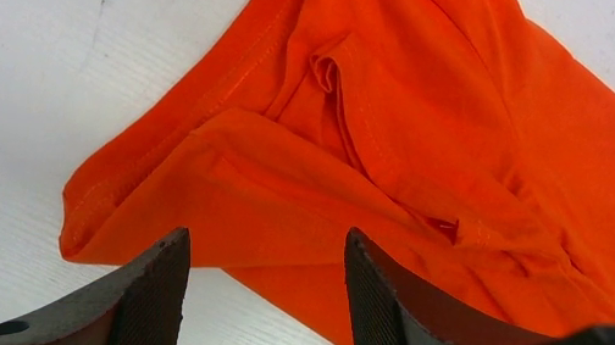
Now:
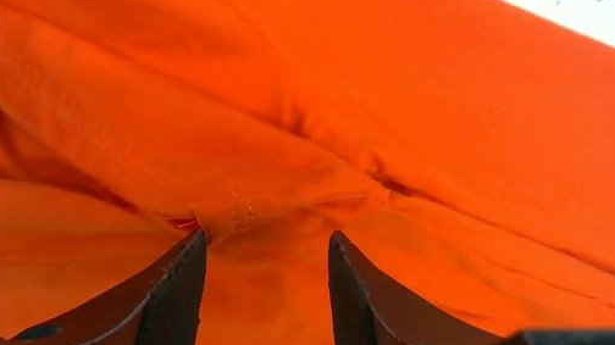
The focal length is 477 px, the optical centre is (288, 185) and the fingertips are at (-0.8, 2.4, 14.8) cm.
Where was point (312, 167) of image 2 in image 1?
[524, 225]
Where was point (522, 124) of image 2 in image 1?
out of view
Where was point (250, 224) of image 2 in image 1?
[481, 246]
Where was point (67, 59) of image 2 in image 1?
[384, 89]
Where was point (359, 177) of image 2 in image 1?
[555, 244]
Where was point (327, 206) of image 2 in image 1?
[527, 257]
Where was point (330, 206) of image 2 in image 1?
[528, 258]
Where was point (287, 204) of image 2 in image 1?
[508, 244]
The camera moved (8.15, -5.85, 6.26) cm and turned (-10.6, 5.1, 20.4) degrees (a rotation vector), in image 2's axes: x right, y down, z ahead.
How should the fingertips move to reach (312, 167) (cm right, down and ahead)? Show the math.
Match in image 1: (524, 225)
Lens distortion: small
Without the rotation = (524, 225) rotated by (10.6, -5.1, -20.4) degrees = (461, 63)
Disparity in x = 461 - 312 = 149 px
Pixels from centre = 461 - 288 = 173 px
Depth = (focal length × move right - pixels from centre × move ahead) / disparity = (477 × 8.15 - 173 × 6.26) / 149 = (3887.55 - 1082.98) / 149 = 2804.57 / 149 = 18.8 cm
Right of the camera = (x - centre x) × depth / focal length = (312 - 288) × 18.8 / 477 = 0.9 cm
Down from the camera = (y - centre y) × depth / focal length = (167 - 185) × 18.8 / 477 = -0.7 cm
Offset = (right, down, depth) - fingertips = (0.9, -0.7, 18.8) - (-0.8, 2.4, 14.8) = (1.7, -3.1, 4.0) cm
Between the fingers? no
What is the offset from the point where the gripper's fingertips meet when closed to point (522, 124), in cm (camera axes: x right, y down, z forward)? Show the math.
Match in image 1: out of view, so can't triangulate
Estimated depth ≈ 22.5 cm
Right of the camera = (x - centre x) × depth / focal length = (522 - 288) × 22.5 / 477 = 11.0 cm
Down from the camera = (y - centre y) × depth / focal length = (124 - 185) × 22.5 / 477 = -2.9 cm
Offset = (right, down, depth) - fingertips = (11.0, -2.9, 22.5) - (-0.8, 2.4, 14.8) = (11.8, -5.3, 7.7) cm
Between the fingers? no
